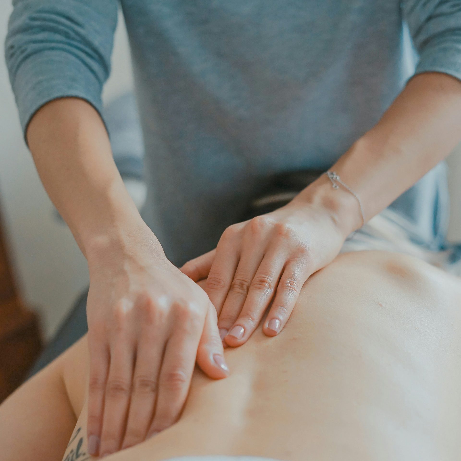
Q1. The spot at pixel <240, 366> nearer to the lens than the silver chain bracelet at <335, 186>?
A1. Yes.

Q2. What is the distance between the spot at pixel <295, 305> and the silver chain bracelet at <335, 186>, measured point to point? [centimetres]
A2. Approximately 14.2 cm.

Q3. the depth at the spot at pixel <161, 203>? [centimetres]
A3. Roughly 79.6 cm from the viewpoint.

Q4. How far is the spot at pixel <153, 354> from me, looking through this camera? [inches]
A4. It's about 17.7 in away.

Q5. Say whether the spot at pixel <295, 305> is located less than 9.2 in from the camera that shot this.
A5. No.

